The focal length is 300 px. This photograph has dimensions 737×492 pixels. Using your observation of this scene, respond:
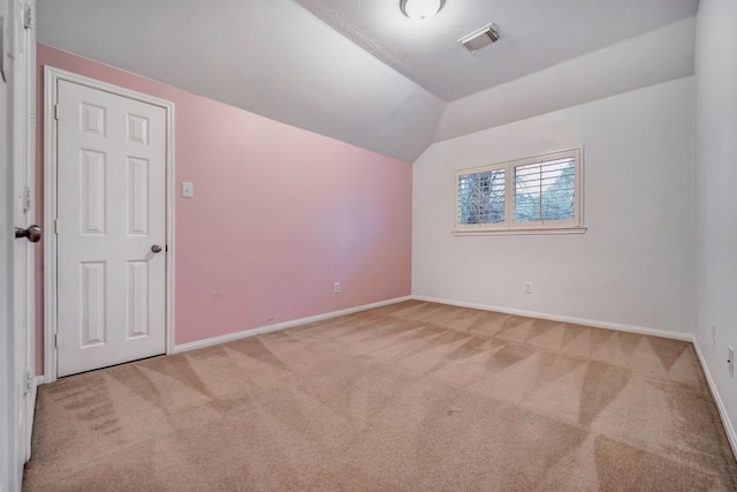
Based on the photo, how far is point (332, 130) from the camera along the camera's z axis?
358cm

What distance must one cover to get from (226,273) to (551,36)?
3.58 m

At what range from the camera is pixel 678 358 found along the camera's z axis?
2.37m

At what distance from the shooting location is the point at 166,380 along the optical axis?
2006 millimetres

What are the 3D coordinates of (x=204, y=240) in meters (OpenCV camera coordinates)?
(-1.46, -0.05, 2.65)

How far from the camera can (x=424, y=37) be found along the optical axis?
2619 millimetres

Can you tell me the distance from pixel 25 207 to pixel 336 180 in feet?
8.99

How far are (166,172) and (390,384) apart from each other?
2.40 meters

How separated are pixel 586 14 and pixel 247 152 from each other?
309 centimetres

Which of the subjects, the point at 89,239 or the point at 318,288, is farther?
the point at 318,288

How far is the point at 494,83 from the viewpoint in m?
3.35

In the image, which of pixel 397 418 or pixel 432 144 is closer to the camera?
pixel 397 418

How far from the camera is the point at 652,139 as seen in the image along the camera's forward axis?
295cm

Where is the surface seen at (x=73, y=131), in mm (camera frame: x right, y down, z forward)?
(-2024, -781, 2045)

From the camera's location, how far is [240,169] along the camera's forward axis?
2.86m

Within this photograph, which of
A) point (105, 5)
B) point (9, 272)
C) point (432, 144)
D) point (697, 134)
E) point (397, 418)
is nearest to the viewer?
point (9, 272)

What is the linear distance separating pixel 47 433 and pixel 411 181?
15.0ft

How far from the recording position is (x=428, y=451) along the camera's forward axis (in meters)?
1.34

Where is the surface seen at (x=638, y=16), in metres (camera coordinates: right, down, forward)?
(2.14, -1.82, 2.37)

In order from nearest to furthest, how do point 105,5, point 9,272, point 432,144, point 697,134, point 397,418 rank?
point 9,272 < point 397,418 < point 105,5 < point 697,134 < point 432,144

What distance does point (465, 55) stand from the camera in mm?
2887

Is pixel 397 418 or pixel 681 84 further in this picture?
pixel 681 84

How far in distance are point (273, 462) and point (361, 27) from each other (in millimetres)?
3035
